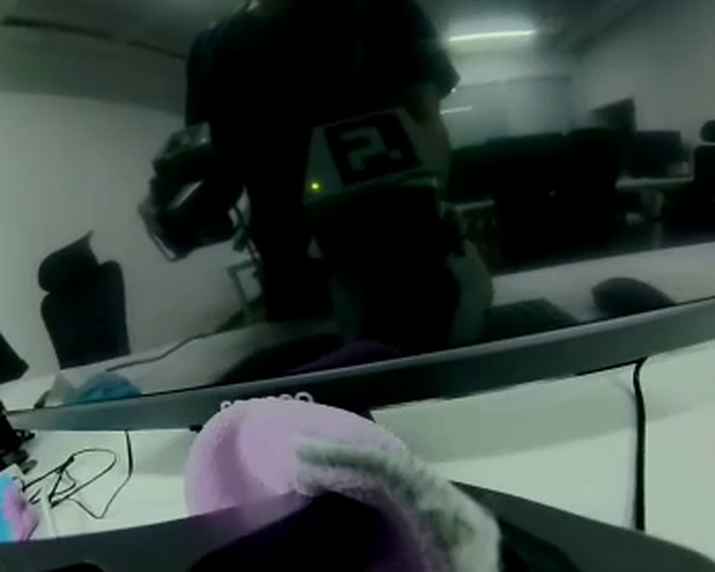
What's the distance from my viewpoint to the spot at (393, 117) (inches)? 3.5 inches.
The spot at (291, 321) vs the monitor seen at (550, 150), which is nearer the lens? The monitor seen at (550, 150).
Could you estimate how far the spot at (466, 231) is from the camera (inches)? 3.8 inches.
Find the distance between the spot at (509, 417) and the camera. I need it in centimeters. 22.2 centimeters.
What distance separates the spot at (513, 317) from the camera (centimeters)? 10.1 centimeters.
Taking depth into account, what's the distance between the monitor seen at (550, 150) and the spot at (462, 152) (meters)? 0.028 meters.
